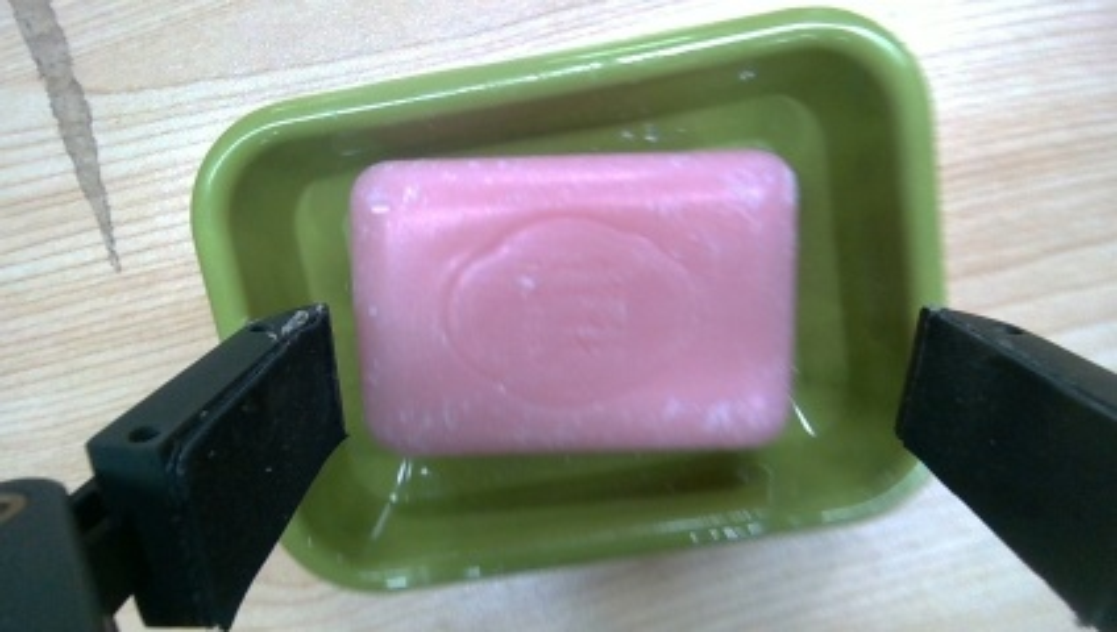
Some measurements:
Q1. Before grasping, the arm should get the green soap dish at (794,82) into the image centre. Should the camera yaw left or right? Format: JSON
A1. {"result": "right"}

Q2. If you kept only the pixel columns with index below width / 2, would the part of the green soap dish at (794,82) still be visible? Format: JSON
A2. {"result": "no"}

